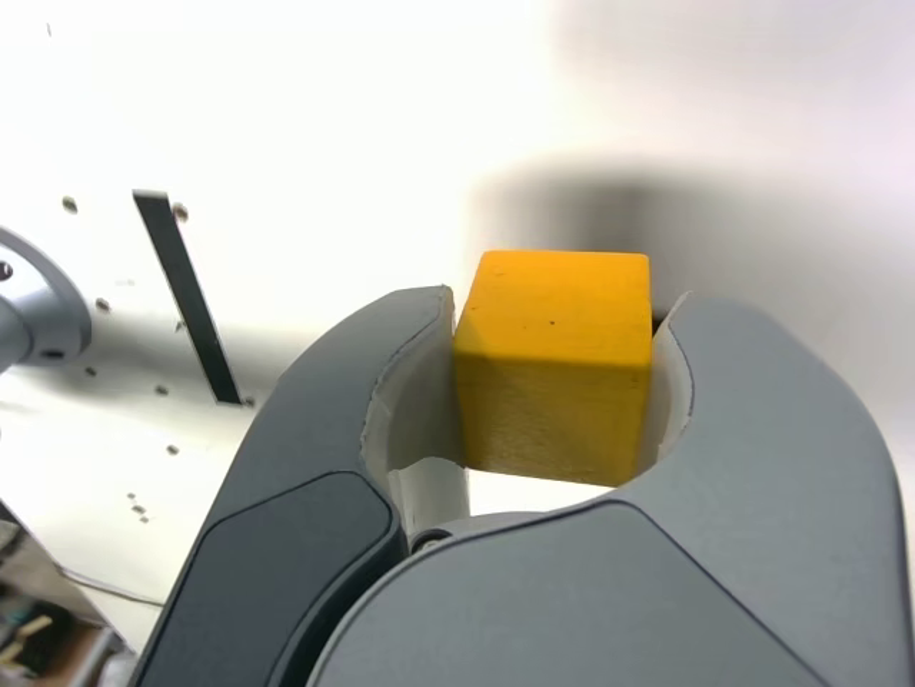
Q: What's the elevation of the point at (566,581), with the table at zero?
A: It's 19.8 centimetres up.
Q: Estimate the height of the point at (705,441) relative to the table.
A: Its height is 17.7 centimetres.
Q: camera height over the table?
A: The camera is at 22.7 centimetres.
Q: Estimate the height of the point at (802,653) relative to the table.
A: Its height is 20.2 centimetres.
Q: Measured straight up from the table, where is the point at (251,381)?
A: It's 0.0 centimetres up.
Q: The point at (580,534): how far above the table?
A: It's 19.3 centimetres up.
